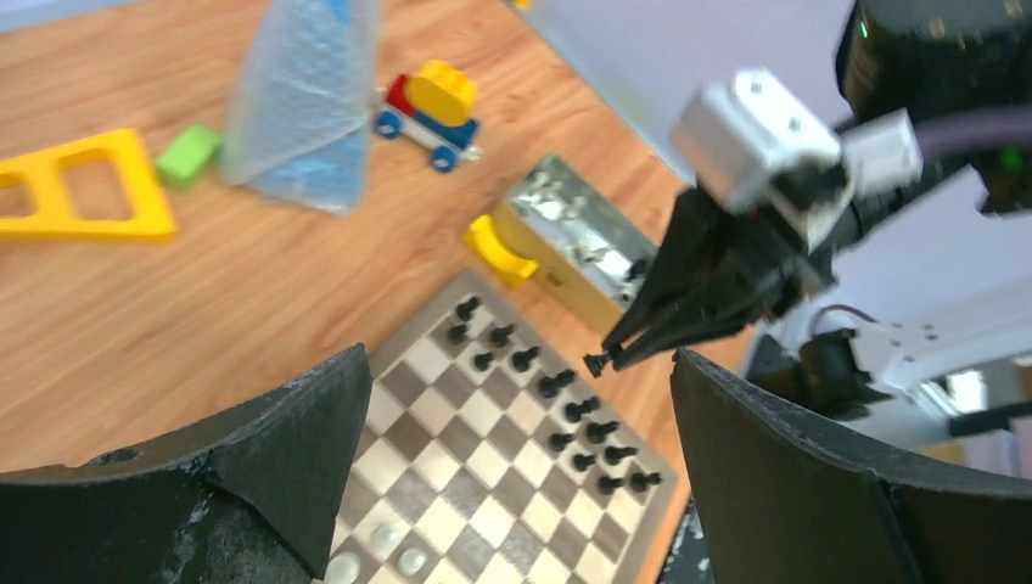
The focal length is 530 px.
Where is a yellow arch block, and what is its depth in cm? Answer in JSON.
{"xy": [514, 268], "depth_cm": 53.1}
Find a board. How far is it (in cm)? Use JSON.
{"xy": [484, 499], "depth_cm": 40.7}
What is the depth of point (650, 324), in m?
0.299
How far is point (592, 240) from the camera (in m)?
0.614
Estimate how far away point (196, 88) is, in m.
0.463
